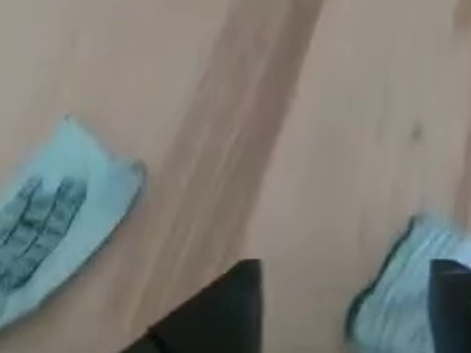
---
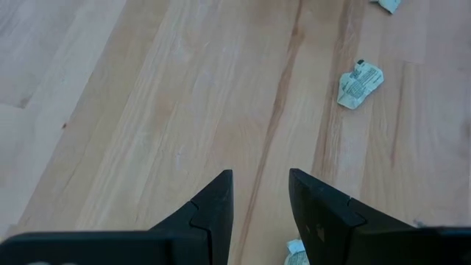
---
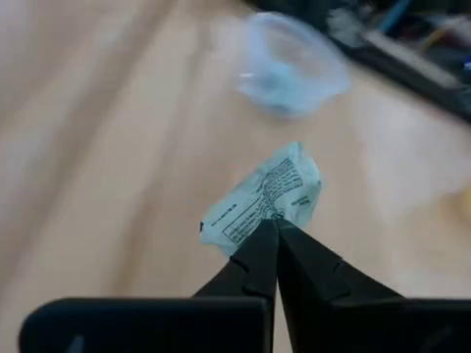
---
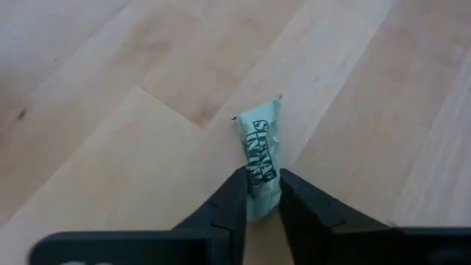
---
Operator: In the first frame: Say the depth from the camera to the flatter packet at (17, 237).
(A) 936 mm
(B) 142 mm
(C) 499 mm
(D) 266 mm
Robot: B
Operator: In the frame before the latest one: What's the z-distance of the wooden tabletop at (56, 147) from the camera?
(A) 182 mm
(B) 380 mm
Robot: A
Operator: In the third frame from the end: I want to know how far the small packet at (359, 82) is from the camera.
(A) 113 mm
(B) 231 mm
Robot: B
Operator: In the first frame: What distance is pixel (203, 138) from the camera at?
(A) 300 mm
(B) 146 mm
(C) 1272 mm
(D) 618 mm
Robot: B
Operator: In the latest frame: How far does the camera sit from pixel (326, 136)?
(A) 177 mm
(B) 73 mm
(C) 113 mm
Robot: C
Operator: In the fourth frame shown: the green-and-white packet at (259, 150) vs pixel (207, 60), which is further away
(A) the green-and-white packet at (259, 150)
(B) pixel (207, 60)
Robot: B
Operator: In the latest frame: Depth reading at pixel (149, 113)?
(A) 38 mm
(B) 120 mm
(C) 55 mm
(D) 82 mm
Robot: B
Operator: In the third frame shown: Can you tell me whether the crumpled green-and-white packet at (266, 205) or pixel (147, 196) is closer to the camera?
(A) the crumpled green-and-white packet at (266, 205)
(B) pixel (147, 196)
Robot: A
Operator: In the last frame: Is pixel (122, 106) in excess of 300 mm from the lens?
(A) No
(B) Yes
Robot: A
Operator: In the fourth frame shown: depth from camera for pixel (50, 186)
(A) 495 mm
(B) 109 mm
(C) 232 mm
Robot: B
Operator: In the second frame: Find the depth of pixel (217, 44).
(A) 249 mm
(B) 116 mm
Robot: A
